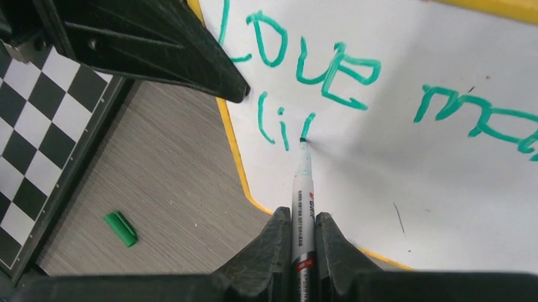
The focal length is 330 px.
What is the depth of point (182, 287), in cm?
3.4
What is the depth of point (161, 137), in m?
0.328
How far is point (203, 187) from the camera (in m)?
0.324
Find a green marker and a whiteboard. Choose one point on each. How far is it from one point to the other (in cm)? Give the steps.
Green marker: at (115, 218), depth ≈ 34.4 cm
Whiteboard: at (470, 108), depth ≈ 12.6 cm
Difference in the image plane ≈ 27.4 cm
Depth difference = 34.4 - 12.6 = 21.8 cm
Total distance = sqrt(difference in the image plane^2 + depth difference^2) = sqrt(27.4^2 + 21.8^2) = 35.0 cm
